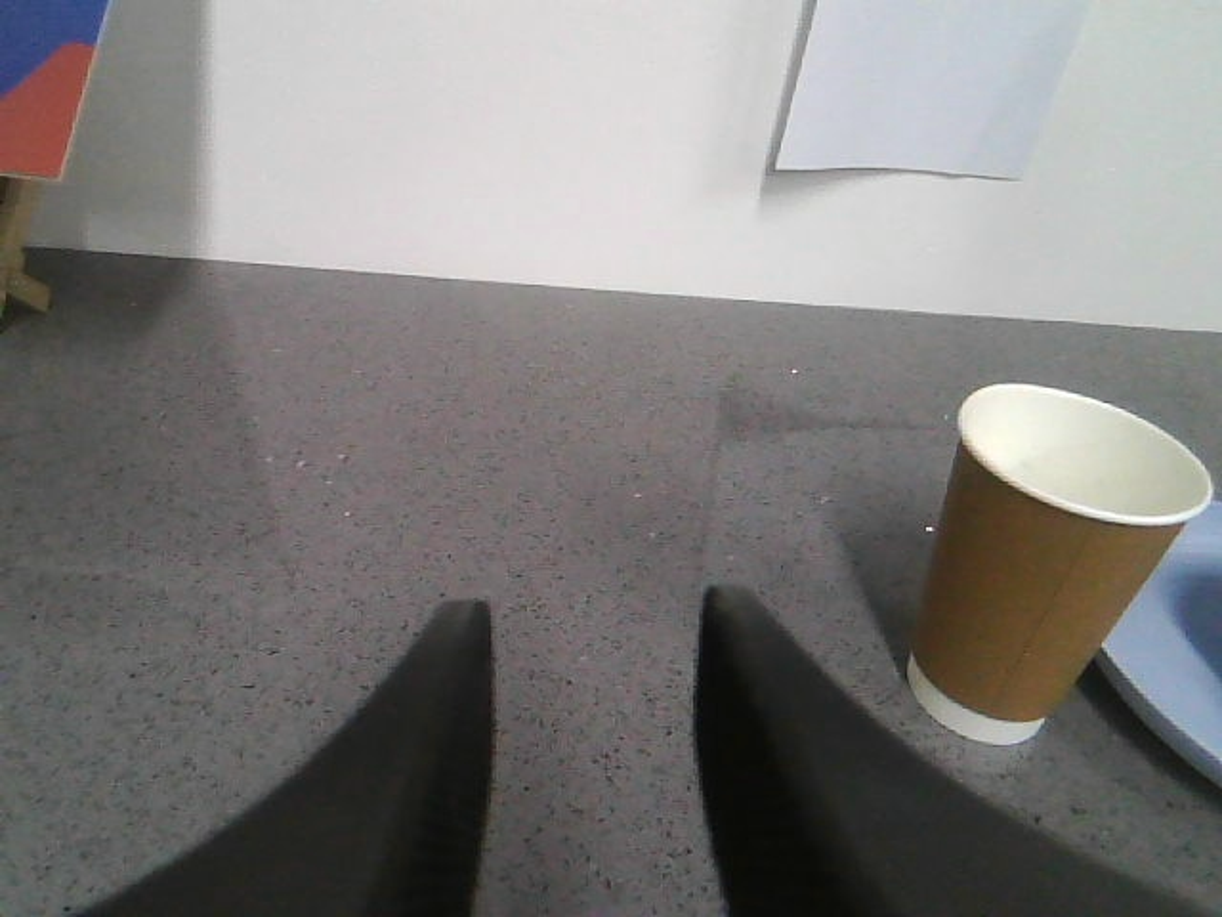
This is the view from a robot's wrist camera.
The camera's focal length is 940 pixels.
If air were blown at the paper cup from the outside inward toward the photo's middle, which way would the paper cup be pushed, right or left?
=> left
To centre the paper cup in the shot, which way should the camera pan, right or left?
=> right
